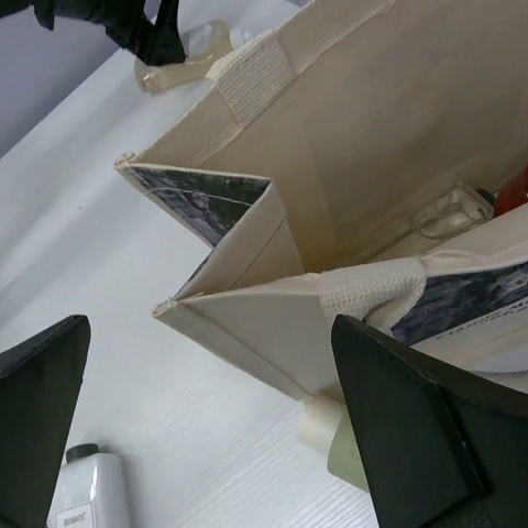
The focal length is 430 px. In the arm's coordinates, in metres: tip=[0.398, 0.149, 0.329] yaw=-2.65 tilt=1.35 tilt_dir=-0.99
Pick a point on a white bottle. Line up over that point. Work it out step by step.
White bottle: at (91, 494)
Where the gripper would land: (321, 417)
Offset right in the image: about -0.243 m
Offset up in the image: about -0.060 m
Image right, in the arm's axes = (cos(yaw), sin(yaw)) = (cos(-2.65), sin(-2.65)) = (-0.882, -0.472)
Image up, in the arm's axes = (-sin(yaw), cos(yaw)) = (0.472, -0.882)
Move = offset right * image right + offset up * image up = -0.243 * (-0.882, -0.472) + (-0.060) * (0.472, -0.882) = (0.186, 0.168) m
Target = tip + move = (0.398, 0.149) + (0.186, 0.168) = (0.584, 0.317) m
Distance to move = sqrt(0.186^2 + 0.168^2) = 0.251 m
Lined up already (within 0.02 m)? 0.251 >= 0.02, so no
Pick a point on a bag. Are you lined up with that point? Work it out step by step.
Bag: at (358, 110)
Where the gripper would land: (321, 417)
Offset right in the image: about 0.068 m
Offset up in the image: about 0.154 m
Image right, in the arm's axes = (cos(yaw), sin(yaw)) = (cos(-2.65), sin(-2.65)) = (-0.882, -0.472)
Image up, in the arm's axes = (-sin(yaw), cos(yaw)) = (0.472, -0.882)
Move = offset right * image right + offset up * image up = 0.068 * (-0.882, -0.472) + 0.154 * (0.472, -0.882) = (0.013, -0.168) m
Target = tip + move = (0.398, 0.149) + (0.013, -0.168) = (0.411, -0.019) m
Distance to move = sqrt(0.013^2 + (-0.168)^2) = 0.169 m
Lined up (within 0.02 m)? 0.169 >= 0.02, so no
